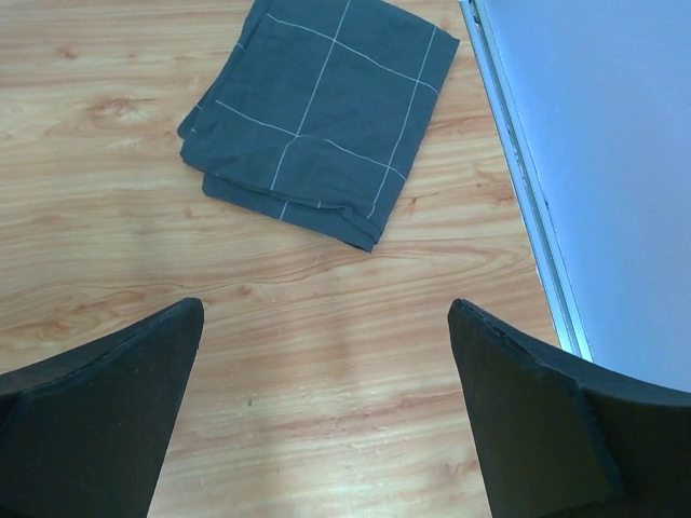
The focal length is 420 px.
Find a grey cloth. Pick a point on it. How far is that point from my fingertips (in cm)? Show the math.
Where the fingertips would meet: pixel (324, 311), depth ≈ 14.9 cm
Grey cloth: pixel (306, 132), depth ≈ 36.4 cm
Ahead = object depth - fingertip depth = 36.4 - 14.9 = 21.5 cm
Right of the fingertips ≈ -2.5 cm
Down from the fingertips ≈ -12.7 cm
Straight-line distance = √(ahead² + right² + down²) = √(21.5² + (-2.5)² + (-12.7)²) = 25.1 cm
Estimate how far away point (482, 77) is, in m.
0.434
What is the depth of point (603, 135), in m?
0.364
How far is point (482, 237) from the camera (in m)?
0.385
